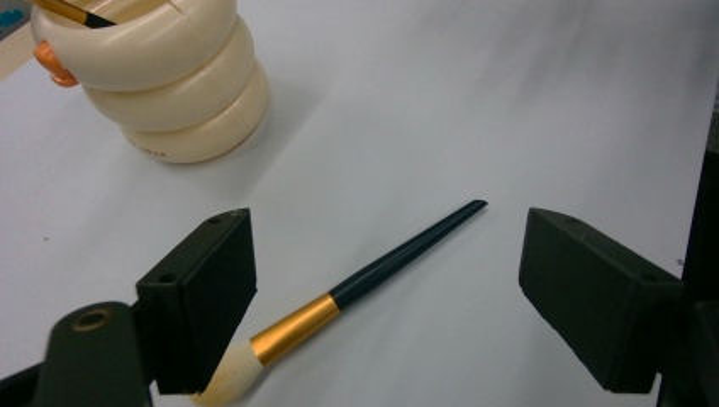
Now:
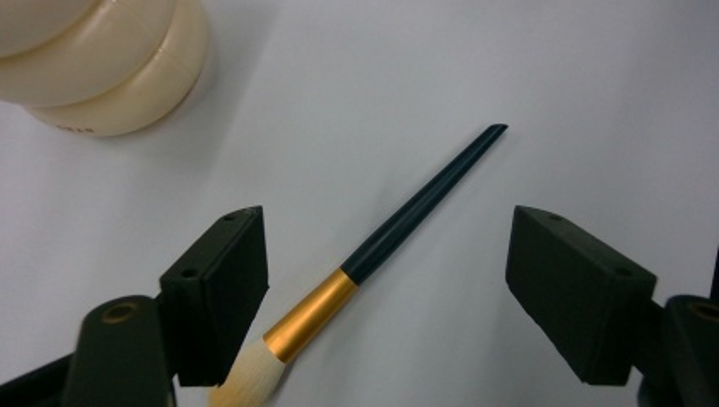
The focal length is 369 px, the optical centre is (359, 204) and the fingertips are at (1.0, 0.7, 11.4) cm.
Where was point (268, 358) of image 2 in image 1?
[250, 357]
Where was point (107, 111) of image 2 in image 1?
[180, 141]
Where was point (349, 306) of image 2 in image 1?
[331, 326]
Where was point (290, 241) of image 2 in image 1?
[290, 266]
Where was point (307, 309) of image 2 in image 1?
[292, 322]
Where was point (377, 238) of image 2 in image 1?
[364, 272]
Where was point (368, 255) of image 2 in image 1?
[355, 284]
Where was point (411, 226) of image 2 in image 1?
[395, 268]
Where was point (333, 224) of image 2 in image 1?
[329, 258]
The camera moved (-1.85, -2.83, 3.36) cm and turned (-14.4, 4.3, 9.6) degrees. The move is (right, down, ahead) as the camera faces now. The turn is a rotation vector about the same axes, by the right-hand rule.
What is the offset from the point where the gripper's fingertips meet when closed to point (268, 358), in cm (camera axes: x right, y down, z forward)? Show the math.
Match in image 1: (250, 357)
Lens distortion: small
Without the rotation = (250, 357) rotated by (14.4, -4.3, -9.6) degrees = (247, 276)
Disparity in y = 276 - 358 = -82 px
Pixels from centre = 276 - 204 = 72 px
Depth = (focal length · move down - pixels from centre · move ahead) / disparity = (369 · (-2.83) - 72 · 3.36) / (-82) = (-1044.27 - 241.92) / (-82) = -1286.19 / (-82) = 15.7 cm
Right of the camera = (x - centre x) · depth / focal length = (268 - 359) · 15.7 / 369 = -3.9 cm
Down from the camera = (y - centre y) · depth / focal length = (358 - 204) · 15.7 / 369 = 6.6 cm
From the fingertips = (right, down, depth) - fingertips = (-3.9, 6.6, 15.7) - (1.0, 0.7, 11.4) = (-4.9, 5.9, 4.3) cm
If I closed now, would that point be between the fingertips? no
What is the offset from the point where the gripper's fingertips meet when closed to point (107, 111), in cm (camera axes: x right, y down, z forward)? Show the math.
Match in image 1: (180, 141)
Lens distortion: small
Without the rotation = (180, 141) rotated by (14.4, -4.3, -9.6) degrees = (113, 73)
Disparity in y = 73 - 111 = -38 px
Pixels from centre = 73 - 204 = -131 px
Depth = (focal length · move down - pixels from centre · move ahead) / disparity = (369 · (-2.83) - (-131) · 3.36) / (-38) = (-1044.27 - (-440.16)) / (-38) = -604.11 / (-38) = 15.9 cm
Right of the camera = (x - centre x) · depth / focal length = (107 - 359) · 15.9 / 369 = -10.9 cm
Down from the camera = (y - centre y) · depth / focal length = (111 - 204) · 15.9 / 369 = -4.0 cm
From the fingertips = (right, down, depth) - fingertips = (-10.9, -4.0, 15.9) - (1.0, 0.7, 11.4) = (-11.9, -4.7, 4.5) cm
If I closed now, would that point be between the fingertips? no
